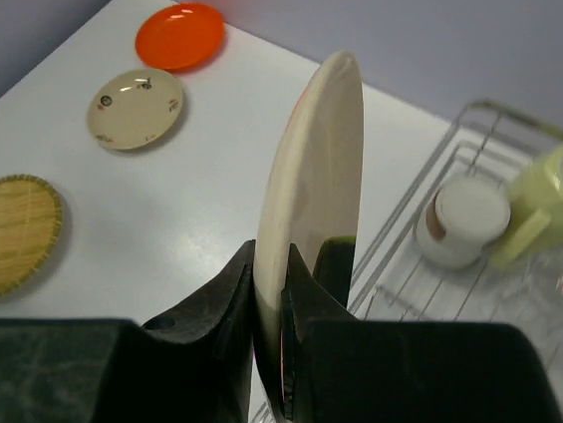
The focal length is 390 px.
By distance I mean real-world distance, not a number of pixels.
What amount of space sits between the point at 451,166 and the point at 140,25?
57.4cm

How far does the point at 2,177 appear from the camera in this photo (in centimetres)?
55.9

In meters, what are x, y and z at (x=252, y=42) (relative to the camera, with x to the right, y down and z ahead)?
(-0.047, -0.275, 0.631)

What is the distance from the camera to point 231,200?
0.518 metres

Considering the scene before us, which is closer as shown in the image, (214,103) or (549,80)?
(549,80)

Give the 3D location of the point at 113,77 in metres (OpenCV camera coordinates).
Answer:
(-0.279, -0.222, 0.642)

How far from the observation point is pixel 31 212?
0.538m

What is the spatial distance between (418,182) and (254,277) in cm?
42.5

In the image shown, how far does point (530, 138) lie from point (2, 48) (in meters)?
0.819

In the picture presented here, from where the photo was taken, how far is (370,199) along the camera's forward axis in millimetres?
492

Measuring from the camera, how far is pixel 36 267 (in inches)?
19.30

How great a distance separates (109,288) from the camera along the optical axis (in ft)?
1.605

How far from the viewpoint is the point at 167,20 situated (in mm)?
663

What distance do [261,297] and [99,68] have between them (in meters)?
0.684

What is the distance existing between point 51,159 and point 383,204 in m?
0.491

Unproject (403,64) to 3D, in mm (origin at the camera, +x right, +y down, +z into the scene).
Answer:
(153, -185, 486)

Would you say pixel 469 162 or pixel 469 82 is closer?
pixel 469 82

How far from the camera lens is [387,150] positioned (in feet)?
1.697

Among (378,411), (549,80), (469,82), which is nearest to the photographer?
(378,411)

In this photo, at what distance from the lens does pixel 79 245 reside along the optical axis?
520 mm

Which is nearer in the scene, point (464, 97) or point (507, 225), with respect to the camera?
point (507, 225)

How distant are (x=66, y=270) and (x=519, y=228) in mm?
524

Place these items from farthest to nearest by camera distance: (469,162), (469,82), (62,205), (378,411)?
(62,205) → (469,162) → (469,82) → (378,411)
